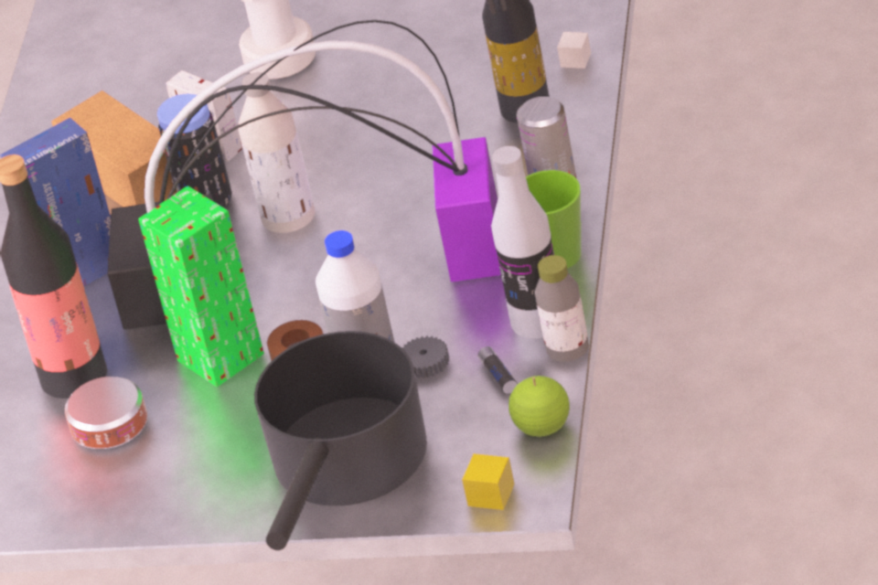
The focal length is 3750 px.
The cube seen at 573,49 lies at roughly 4.4m from the camera.
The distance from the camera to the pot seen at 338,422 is 4.0m.
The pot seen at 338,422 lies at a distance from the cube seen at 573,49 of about 0.6m.
